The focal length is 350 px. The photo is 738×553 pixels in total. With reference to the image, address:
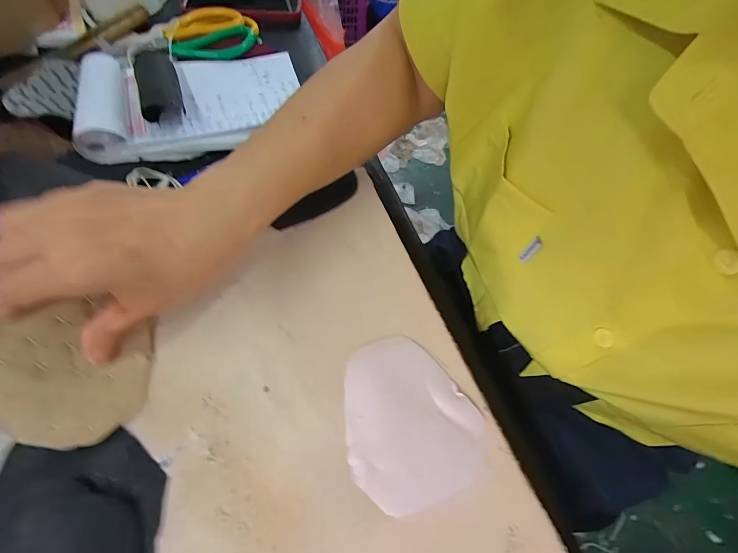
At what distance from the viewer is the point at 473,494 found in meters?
0.211

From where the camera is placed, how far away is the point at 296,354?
0.814 ft

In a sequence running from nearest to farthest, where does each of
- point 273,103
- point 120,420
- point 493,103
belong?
point 120,420 < point 493,103 < point 273,103

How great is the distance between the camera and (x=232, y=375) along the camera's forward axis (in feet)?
0.784

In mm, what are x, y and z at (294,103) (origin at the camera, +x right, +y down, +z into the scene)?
(-53, -124, 253)

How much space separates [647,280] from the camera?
0.199m

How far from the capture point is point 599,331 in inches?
8.88

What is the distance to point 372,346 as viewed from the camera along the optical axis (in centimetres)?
25.3

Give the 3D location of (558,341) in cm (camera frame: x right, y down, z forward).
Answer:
(13.4, 4.6, 24.8)

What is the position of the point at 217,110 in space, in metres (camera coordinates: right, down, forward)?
(-0.167, -0.183, 0.388)

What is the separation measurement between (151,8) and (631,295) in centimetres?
71.3

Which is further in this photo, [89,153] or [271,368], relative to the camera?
[89,153]

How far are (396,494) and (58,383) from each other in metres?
0.218

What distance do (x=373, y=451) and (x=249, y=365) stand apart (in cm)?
10.0

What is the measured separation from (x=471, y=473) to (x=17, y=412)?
272 millimetres

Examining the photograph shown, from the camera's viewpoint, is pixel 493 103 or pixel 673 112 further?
pixel 493 103

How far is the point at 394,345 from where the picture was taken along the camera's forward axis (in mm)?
255

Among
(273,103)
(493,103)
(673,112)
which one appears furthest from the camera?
(273,103)

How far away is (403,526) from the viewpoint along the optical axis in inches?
8.14

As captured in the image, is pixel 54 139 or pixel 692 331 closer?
pixel 692 331

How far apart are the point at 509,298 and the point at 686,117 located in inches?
6.04

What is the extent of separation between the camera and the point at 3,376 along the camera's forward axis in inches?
8.14

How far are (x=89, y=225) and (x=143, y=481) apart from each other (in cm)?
15.1
